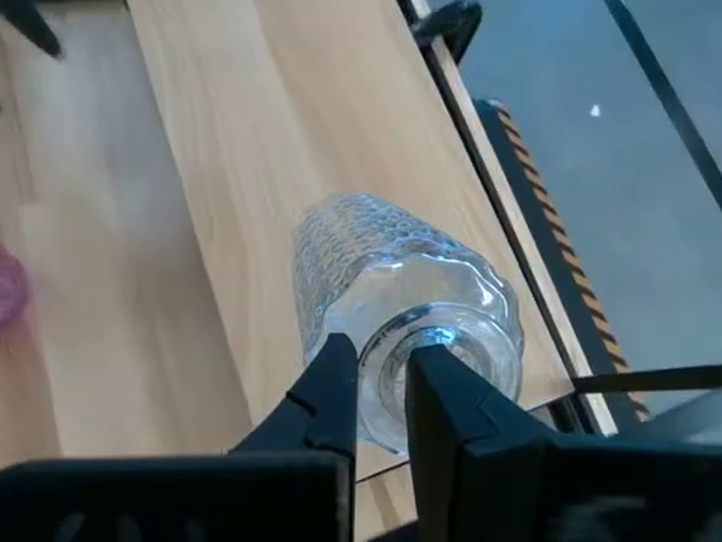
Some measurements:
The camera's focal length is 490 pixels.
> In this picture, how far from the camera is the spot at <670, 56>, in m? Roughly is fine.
Around 1.71 m.
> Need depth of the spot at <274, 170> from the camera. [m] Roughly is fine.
It's 0.32 m away.
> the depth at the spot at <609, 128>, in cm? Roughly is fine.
It's 157 cm away.
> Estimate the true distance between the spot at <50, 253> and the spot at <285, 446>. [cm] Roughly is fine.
It's about 33 cm.
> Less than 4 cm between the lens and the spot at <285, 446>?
no
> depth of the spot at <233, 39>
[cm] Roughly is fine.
34 cm.
